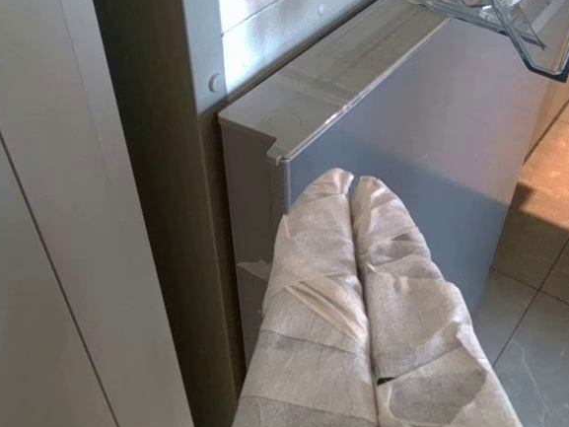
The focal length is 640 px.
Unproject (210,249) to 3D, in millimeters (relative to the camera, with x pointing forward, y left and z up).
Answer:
(455, 53, -25)

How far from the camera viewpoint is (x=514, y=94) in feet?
2.387

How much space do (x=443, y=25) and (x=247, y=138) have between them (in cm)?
18.9

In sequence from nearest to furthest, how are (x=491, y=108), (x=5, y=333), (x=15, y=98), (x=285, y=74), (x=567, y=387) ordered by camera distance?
(x=15, y=98), (x=5, y=333), (x=285, y=74), (x=491, y=108), (x=567, y=387)

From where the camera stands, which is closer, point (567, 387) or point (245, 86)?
point (245, 86)

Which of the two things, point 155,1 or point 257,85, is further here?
point 257,85

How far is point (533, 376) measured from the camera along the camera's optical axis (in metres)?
1.194

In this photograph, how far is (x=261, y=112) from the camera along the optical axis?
1.251 ft

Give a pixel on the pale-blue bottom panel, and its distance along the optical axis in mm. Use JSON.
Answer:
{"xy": [430, 115], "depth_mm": 518}

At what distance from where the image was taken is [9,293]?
0.344m

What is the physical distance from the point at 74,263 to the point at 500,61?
45.3 cm

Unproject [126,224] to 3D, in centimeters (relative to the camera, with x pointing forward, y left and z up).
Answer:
(40.3, 9.9, -0.7)

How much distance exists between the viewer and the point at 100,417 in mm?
467

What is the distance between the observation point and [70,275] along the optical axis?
0.380m

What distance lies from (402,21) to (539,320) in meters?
0.991

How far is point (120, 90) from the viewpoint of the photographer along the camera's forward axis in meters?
0.389

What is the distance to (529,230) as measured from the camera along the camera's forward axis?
1.470 meters

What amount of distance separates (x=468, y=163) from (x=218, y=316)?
333 mm
